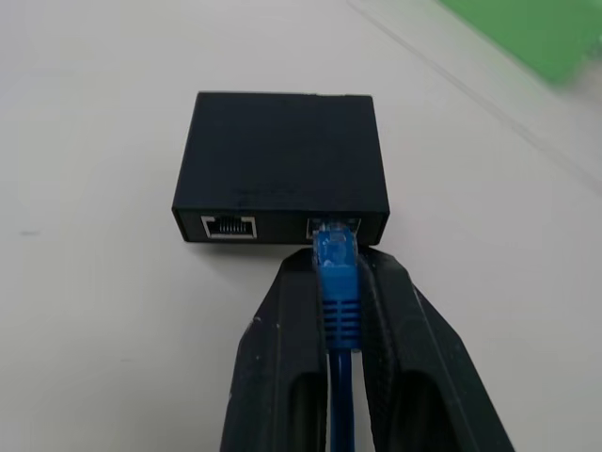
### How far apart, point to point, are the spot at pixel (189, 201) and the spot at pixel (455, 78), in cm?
Around 16.0 centimeters, point to point.

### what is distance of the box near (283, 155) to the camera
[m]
The box near (283, 155) sits about 0.096 meters away.

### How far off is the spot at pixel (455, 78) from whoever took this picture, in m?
About 0.186 meters.

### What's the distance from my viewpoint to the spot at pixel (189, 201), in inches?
Roughly 3.5 inches from the viewpoint.

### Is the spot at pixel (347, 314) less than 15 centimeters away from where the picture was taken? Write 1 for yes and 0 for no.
1

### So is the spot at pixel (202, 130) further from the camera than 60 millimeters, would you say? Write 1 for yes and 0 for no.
1

